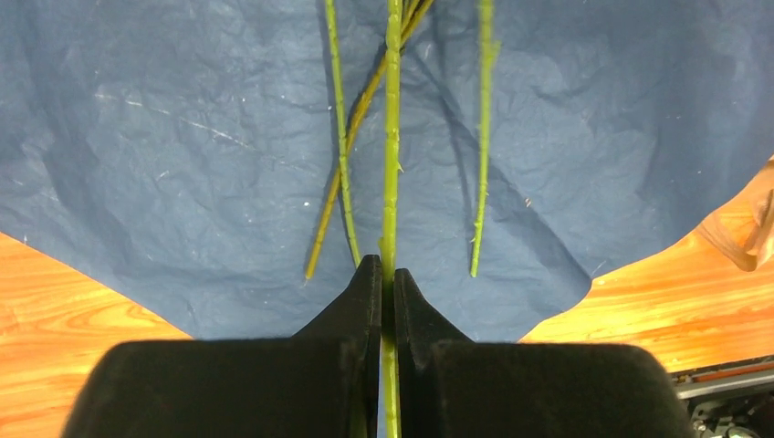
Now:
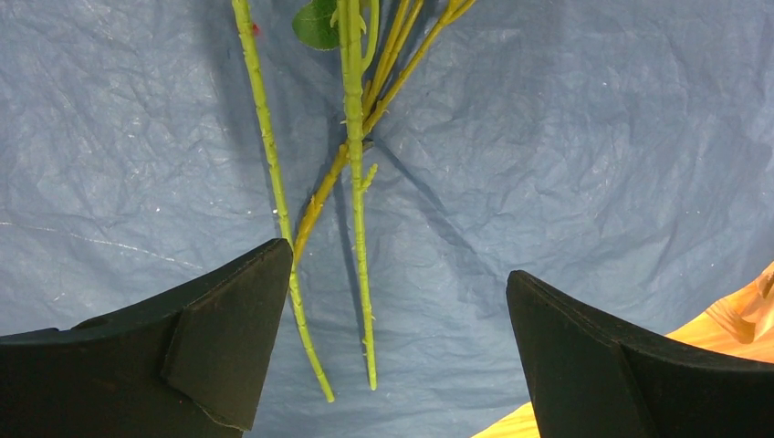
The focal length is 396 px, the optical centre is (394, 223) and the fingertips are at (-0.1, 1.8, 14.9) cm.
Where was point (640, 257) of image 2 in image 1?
[633, 163]
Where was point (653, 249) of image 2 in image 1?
[643, 154]
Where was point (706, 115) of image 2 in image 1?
[673, 28]
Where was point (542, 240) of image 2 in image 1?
[545, 144]
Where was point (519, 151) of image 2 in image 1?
[520, 57]
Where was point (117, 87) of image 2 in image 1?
out of view
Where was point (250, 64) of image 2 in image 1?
out of view
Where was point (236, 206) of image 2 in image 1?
[300, 101]
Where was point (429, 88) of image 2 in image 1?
[447, 5]
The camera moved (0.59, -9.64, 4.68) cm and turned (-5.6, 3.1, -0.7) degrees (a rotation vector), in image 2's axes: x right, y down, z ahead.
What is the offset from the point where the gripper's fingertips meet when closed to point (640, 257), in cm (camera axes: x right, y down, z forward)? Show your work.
Same point in image 1: (633, 163)
Lens distortion: small
Without the rotation = (633, 163) rotated by (5.6, -3.1, 0.7) degrees = (610, 128)
Parallax in y = 128 - 257 = -129 px
Pixels from centre = 128 - 223 = -95 px
Depth = (focal length * move down - pixels from centre * move ahead) / parallax = (396 * (-9.64) - (-95) * 4.68) / (-129) = (-3817.44 - (-444.6)) / (-129) = -3372.84 / (-129) = 26.1 cm
Right of the camera ≈ 16.4 cm
Down from the camera ≈ 2.3 cm
Offset = (right, down, depth) - fingertips = (16.4, 2.3, 26.1) - (-0.1, 1.8, 14.9) = (16.5, 0.5, 11.2) cm
Between the fingers? no
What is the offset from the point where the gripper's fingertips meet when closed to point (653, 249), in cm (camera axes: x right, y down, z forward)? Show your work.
Same point in image 1: (643, 154)
Lens distortion: small
Without the rotation = (643, 154) rotated by (5.6, -3.1, 0.7) degrees = (620, 119)
Parallax in y = 119 - 249 = -130 px
Pixels from centre = 119 - 223 = -104 px
Depth = (focal length * move down - pixels from centre * move ahead) / parallax = (396 * (-9.64) - (-104) * 4.68) / (-130) = (-3817.44 - (-486.72)) / (-130) = -3330.72 / (-130) = 25.6 cm
Right of the camera ≈ 17.0 cm
Down from the camera ≈ 1.7 cm
Offset = (right, down, depth) - fingertips = (17.0, 1.7, 25.6) - (-0.1, 1.8, 14.9) = (17.1, -0.1, 10.7) cm
Between the fingers? no
